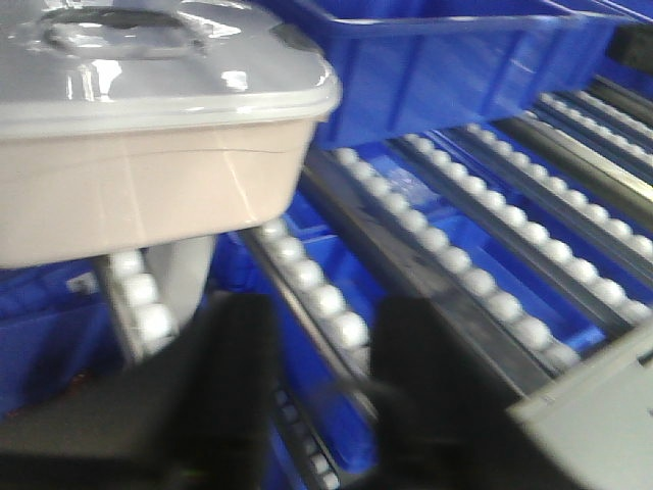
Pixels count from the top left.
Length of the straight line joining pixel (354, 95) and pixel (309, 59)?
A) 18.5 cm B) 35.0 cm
A) 18.5 cm

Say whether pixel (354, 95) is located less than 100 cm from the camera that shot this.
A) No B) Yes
B) Yes

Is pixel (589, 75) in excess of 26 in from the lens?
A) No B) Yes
B) Yes

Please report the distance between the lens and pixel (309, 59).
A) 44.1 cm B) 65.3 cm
A) 44.1 cm

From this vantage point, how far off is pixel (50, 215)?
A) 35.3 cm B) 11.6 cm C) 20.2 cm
A) 35.3 cm

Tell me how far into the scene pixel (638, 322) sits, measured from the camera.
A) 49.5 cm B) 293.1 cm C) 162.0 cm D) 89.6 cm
A) 49.5 cm

